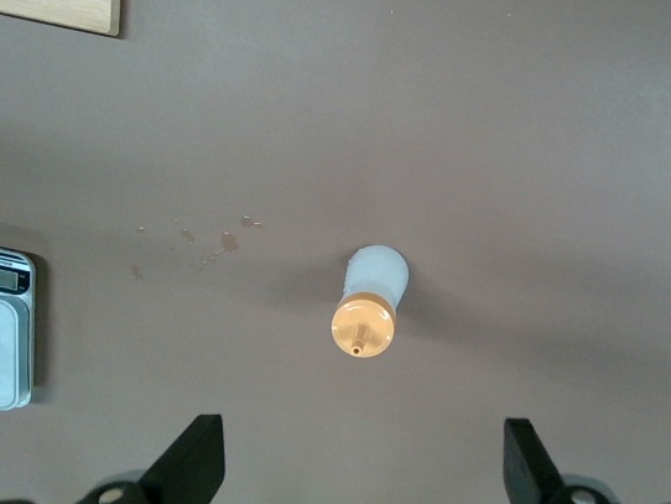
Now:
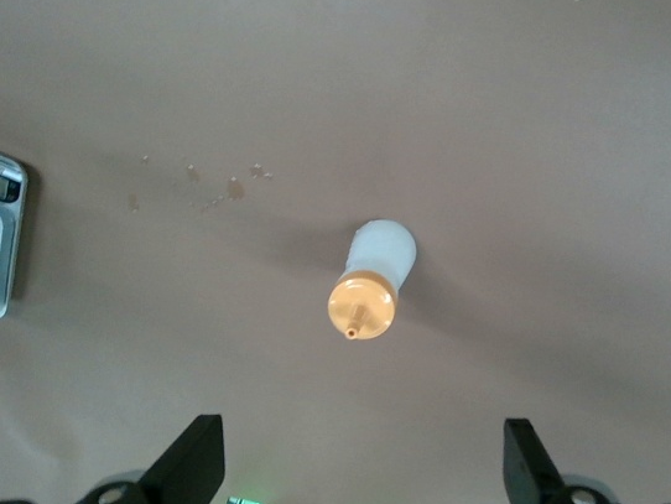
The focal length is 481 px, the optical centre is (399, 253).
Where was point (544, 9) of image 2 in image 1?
[481, 28]
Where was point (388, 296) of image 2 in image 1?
[385, 313]
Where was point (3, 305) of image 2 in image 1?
[27, 392]
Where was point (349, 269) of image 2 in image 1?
[346, 294]
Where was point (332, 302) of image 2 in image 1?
[335, 328]
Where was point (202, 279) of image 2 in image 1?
[212, 333]
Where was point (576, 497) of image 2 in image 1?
on the gripper
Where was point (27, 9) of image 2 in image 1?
[16, 113]
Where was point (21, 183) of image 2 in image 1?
[30, 273]
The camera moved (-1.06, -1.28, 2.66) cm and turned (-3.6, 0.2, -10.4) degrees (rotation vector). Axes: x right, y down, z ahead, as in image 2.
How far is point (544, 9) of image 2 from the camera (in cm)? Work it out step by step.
Same point in image 1: (481, 28)
Lens distortion: small
Without the rotation = (481, 28) rotated by (3.6, -0.2, 10.4) degrees = (525, 10)
Parallax in x = 525 - 544 = -19 px
Pixels from centre = 525 - 399 = 126 px
Depth = (focal length × move right - pixels from centre × move ahead) / parallax = (481 × (-1.06) - 126 × 2.66) / (-19) = (-509.86 - 335.16) / (-19) = -845.02 / (-19) = 44.5 cm
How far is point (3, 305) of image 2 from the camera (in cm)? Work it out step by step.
Same point in image 1: (27, 392)
Lens distortion: small
Without the rotation = (27, 392) rotated by (3.6, -0.2, 10.4) degrees = (13, 292)
Parallax in y = 292 - 305 = -13 px
Pixels from centre = 292 - 253 = 39 px
Depth = (focal length × move down - pixels from centre × move ahead) / parallax = (481 × (-1.28) - 39 × 2.66) / (-13) = (-615.68 - 103.74) / (-13) = -719.42 / (-13) = 55.3 cm
